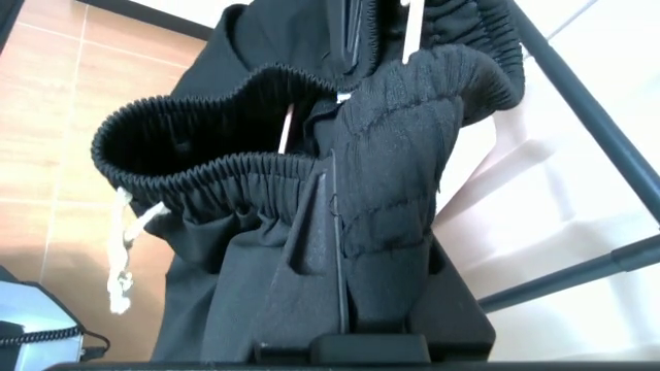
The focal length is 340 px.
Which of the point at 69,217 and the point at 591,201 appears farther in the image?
the point at 69,217

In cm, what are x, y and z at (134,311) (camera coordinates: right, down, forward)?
(-59.8, 40.8, 104.2)

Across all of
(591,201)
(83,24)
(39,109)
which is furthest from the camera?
(83,24)

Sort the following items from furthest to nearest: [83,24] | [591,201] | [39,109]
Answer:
[83,24]
[39,109]
[591,201]

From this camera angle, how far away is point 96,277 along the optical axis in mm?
1045

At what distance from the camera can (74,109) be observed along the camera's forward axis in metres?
1.293

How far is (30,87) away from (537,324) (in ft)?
5.618

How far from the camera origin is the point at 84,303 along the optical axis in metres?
0.991

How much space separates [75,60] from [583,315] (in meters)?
1.857

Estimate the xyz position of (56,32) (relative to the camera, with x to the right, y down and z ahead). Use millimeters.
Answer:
(-1133, -625, 1410)

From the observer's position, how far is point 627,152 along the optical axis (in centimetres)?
32.5

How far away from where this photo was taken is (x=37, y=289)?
0.768 meters

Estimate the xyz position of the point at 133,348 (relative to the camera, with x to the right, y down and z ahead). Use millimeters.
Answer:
(-575, 501, 994)

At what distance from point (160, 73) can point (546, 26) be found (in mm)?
1596

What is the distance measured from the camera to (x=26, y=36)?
131.7 centimetres

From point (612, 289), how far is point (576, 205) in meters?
0.144

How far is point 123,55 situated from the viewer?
1562 mm

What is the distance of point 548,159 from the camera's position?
23.81 inches

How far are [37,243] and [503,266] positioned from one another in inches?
50.48

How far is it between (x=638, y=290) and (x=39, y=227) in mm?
1456

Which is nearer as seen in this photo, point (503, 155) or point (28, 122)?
point (503, 155)

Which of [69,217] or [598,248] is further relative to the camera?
[69,217]

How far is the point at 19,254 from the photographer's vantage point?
3.171 feet
